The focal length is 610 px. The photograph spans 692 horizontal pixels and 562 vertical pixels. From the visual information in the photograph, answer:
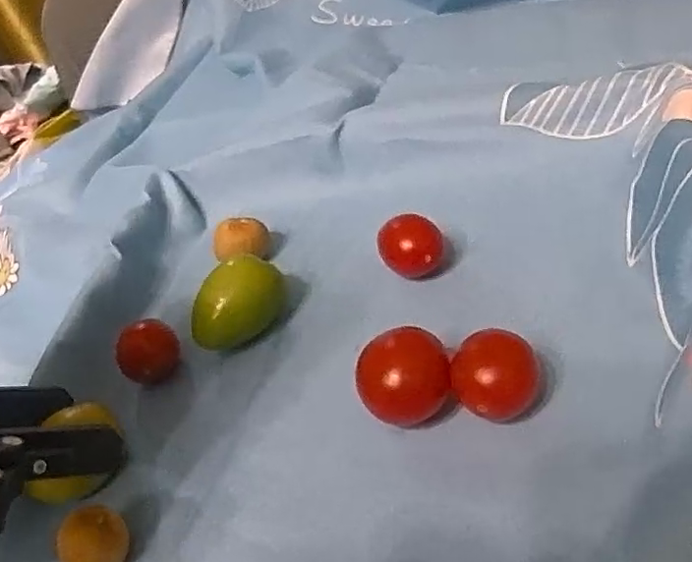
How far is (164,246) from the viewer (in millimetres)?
328

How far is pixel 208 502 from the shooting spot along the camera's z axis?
19.6cm

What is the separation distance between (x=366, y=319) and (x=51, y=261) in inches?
8.84

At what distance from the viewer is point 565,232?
0.237 meters

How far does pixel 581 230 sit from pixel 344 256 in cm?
10.4

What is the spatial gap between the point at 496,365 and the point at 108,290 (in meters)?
0.197

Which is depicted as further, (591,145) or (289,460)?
(591,145)

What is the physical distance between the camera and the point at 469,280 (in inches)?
9.32

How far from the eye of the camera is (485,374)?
17.5 centimetres

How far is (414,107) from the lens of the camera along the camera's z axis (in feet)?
0.991

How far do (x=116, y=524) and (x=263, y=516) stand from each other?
0.053 meters

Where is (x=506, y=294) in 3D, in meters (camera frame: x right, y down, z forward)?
(0.060, 0.003, 0.225)

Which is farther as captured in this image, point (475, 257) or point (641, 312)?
point (475, 257)

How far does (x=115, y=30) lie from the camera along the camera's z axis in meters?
0.595

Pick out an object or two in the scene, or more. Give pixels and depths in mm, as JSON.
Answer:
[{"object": "small brownish fruit", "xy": [92, 538], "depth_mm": 178}]

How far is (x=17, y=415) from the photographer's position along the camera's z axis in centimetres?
21.4

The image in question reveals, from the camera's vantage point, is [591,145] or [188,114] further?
[188,114]

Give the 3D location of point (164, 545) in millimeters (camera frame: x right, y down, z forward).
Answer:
(-63, 89, 187)
